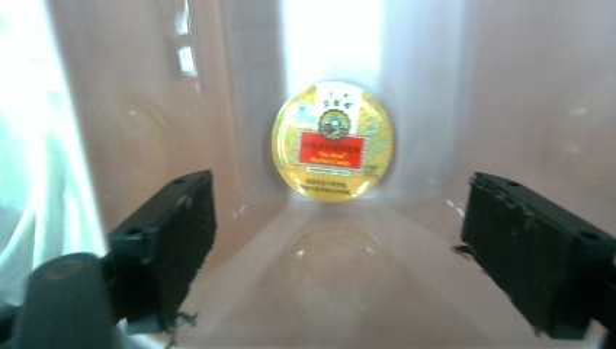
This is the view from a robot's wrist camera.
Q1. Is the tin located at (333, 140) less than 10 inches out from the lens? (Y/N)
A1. Y

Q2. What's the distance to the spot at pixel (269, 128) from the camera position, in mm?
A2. 199 millimeters

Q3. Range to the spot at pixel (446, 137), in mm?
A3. 195 millimeters

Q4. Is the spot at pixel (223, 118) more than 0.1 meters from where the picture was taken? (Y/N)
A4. Y

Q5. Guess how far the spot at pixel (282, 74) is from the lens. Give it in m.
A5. 0.189 meters

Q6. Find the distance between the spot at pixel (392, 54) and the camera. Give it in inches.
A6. 7.2 inches

